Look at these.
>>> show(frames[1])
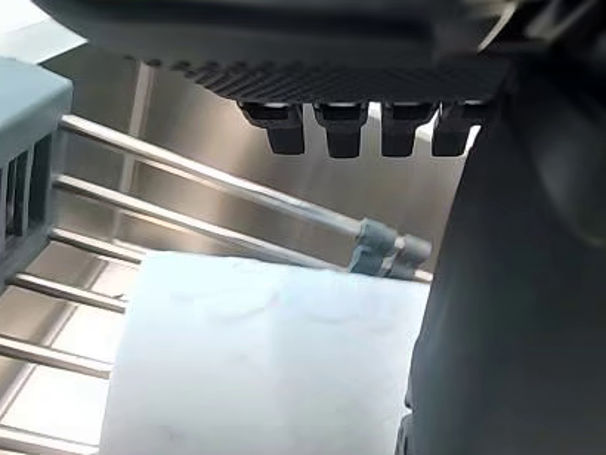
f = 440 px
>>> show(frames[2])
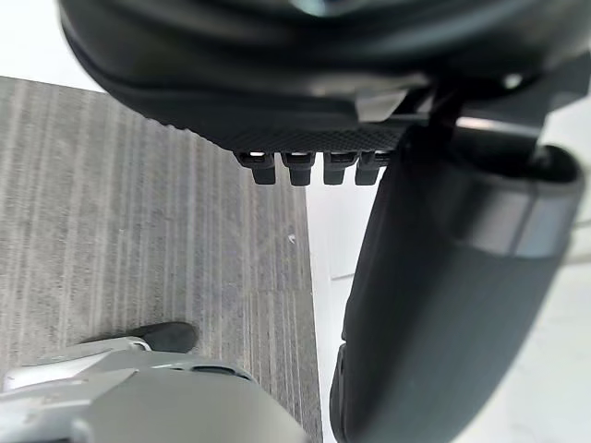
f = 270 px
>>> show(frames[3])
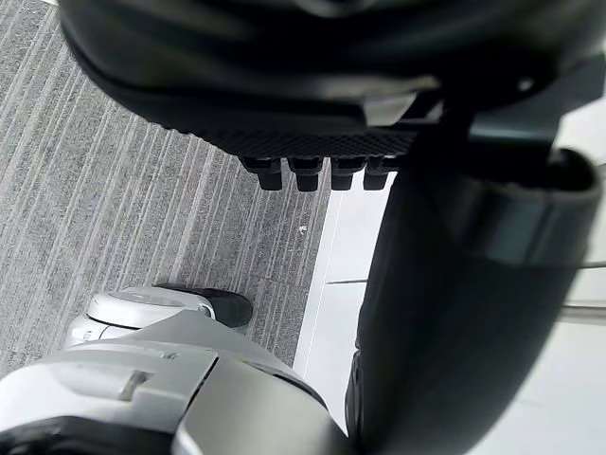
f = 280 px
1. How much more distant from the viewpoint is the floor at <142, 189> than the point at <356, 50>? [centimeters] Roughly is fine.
Approximately 52 cm.
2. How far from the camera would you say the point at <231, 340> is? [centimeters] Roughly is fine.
Approximately 15 cm.
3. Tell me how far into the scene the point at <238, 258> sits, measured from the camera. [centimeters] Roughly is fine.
Approximately 60 cm.
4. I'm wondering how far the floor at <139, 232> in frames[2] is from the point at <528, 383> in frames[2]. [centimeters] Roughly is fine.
Approximately 64 cm.
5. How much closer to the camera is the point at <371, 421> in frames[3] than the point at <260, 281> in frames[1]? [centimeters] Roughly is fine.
8 cm.
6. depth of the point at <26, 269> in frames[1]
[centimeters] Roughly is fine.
Approximately 21 cm.
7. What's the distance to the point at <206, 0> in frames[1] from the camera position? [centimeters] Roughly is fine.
Approximately 5 cm.
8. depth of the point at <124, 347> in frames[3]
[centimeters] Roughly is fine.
Approximately 7 cm.
